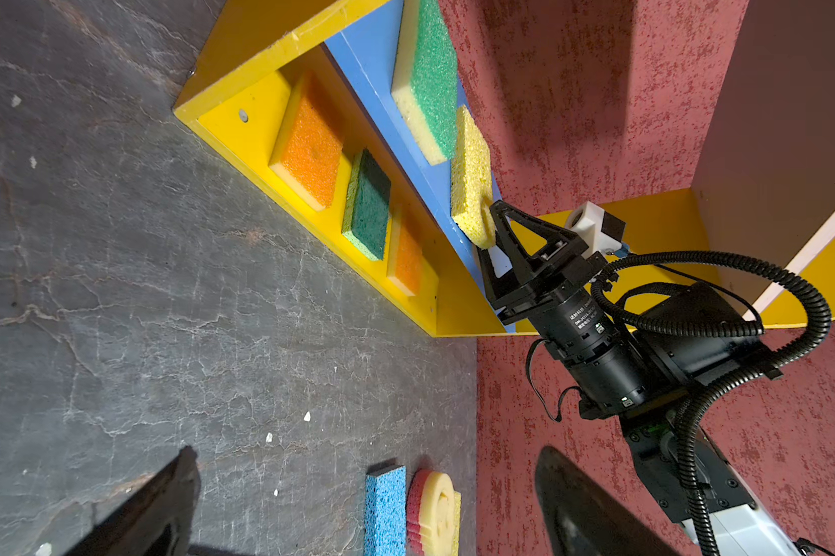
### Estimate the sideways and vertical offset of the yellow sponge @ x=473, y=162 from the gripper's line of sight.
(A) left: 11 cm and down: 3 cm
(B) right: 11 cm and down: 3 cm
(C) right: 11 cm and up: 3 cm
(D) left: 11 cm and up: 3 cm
C

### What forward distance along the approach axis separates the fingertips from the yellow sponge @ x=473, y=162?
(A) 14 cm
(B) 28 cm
B

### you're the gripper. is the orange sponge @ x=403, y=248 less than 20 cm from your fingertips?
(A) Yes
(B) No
B

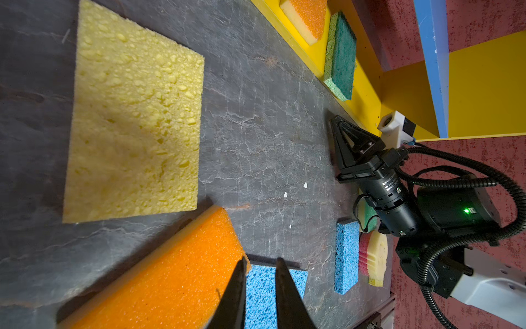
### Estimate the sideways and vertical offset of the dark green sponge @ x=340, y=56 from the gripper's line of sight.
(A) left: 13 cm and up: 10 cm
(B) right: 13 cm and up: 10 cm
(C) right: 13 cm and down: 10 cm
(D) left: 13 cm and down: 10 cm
B

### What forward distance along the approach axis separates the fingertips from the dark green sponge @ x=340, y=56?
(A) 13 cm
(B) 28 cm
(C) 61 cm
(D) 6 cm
B

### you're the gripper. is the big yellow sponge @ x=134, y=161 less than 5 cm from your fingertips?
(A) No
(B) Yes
A

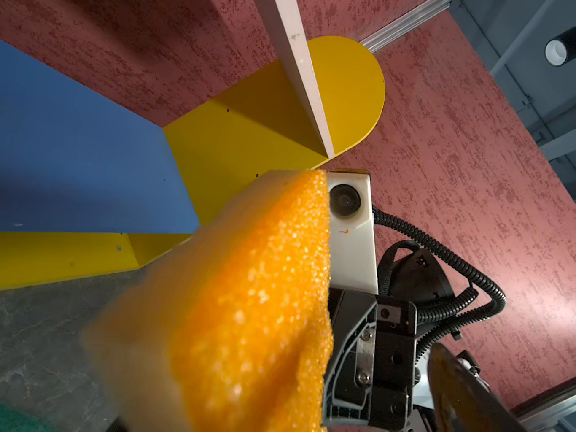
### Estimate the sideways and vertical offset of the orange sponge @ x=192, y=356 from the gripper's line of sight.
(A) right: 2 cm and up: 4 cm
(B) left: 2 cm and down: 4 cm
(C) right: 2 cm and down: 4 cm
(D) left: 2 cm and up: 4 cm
D

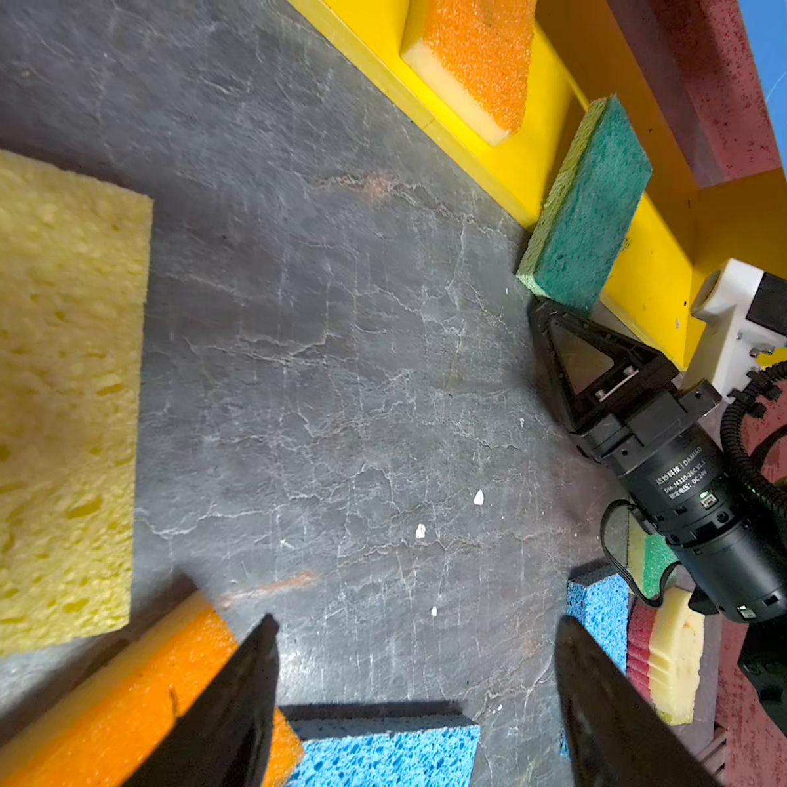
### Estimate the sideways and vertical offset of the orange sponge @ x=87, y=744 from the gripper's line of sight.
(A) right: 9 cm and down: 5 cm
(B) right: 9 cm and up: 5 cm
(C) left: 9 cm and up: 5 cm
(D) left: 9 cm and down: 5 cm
D

